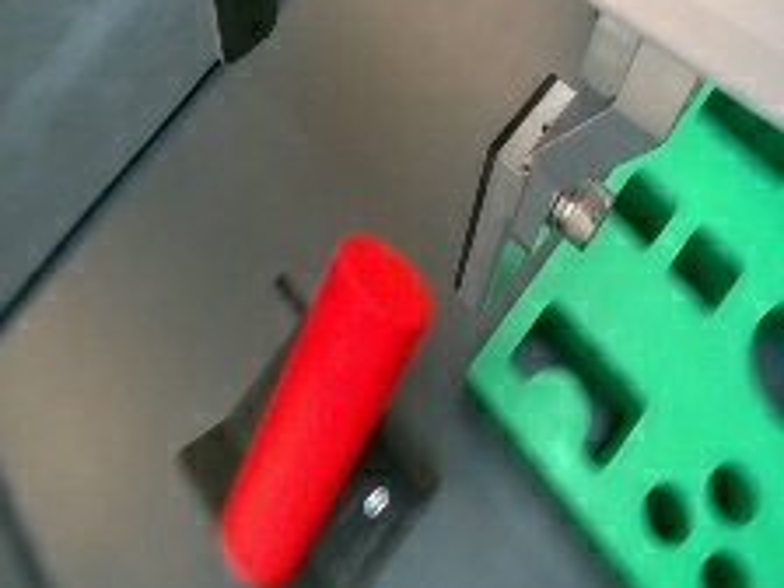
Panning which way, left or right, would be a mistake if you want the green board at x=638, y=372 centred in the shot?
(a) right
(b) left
b

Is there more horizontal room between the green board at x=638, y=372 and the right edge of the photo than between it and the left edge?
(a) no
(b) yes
a

